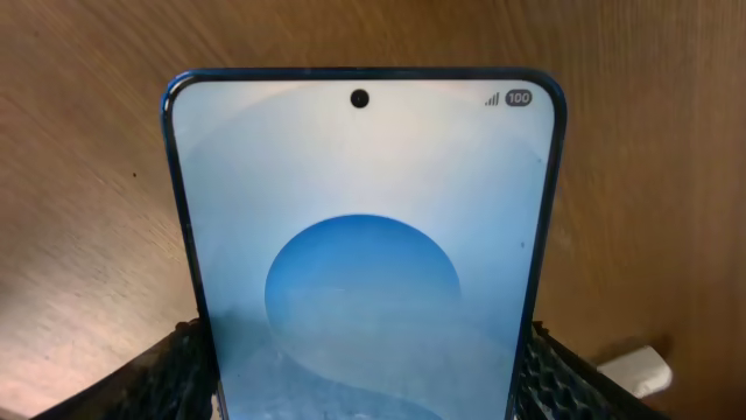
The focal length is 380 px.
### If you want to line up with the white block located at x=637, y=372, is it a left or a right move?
Right.

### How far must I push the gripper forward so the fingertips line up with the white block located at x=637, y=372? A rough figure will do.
About 0.22 metres.

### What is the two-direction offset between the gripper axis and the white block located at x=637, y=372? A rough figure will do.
Right by 0.29 metres and down by 0.26 metres.

